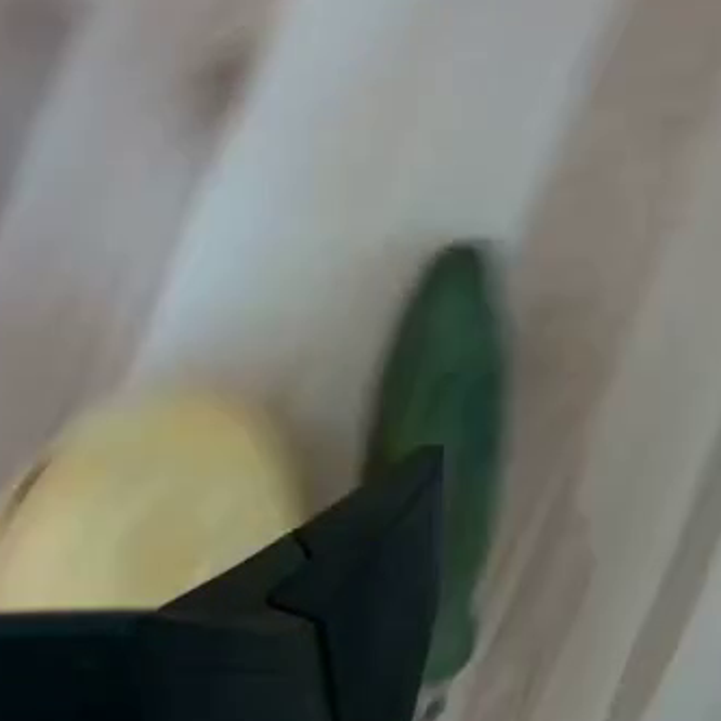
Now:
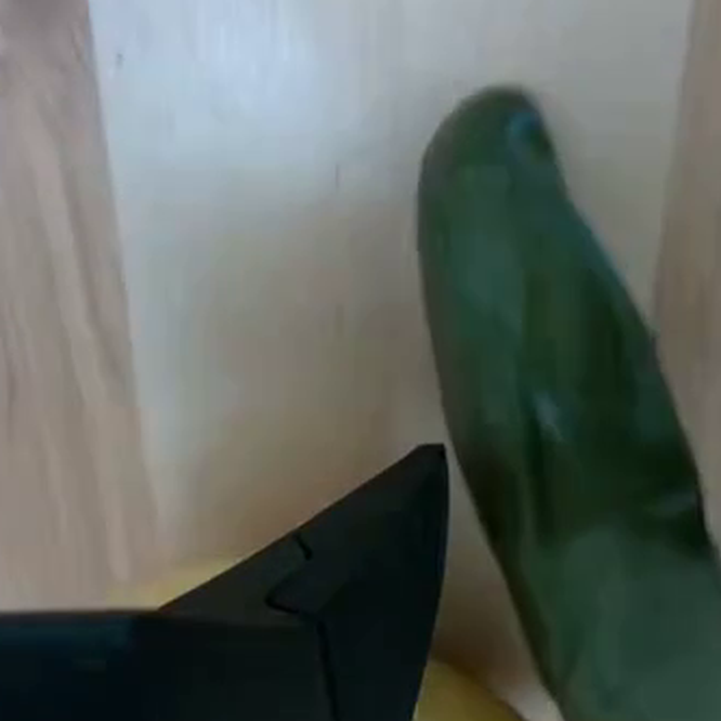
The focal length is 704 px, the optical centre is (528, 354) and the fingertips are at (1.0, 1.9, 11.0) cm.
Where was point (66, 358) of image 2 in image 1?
[112, 301]
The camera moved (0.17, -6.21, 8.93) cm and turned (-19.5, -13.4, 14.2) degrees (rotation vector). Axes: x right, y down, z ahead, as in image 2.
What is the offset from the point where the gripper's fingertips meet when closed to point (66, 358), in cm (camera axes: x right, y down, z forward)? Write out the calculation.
Match in image 1: (112, 301)
Lens distortion: small
Without the rotation = (112, 301) rotated by (19.5, 13.4, -14.2) degrees = (264, 149)
Disparity in y = 149 - 358 = -209 px
Pixels from centre = 149 - 354 = -205 px
Depth = (focal length × move down - pixels from centre × move ahead) / disparity = (704 × (-6.21) - (-205) × 8.93) / (-209) = (-4371.84 - (-1830.65)) / (-209) = -2541.19 / (-209) = 12.2 cm
Right of the camera = (x - centre x) × depth / focal length = (66 - 528) × 12.2 / 704 = -8.0 cm
Down from the camera = (y - centre y) × depth / focal length = (358 - 354) × 12.2 / 704 = 0.1 cm
Offset = (right, down, depth) - fingertips = (-8.0, 0.1, 12.2) - (1.0, 1.9, 11.0) = (-9.0, -1.8, 1.2) cm
Between the fingers? no
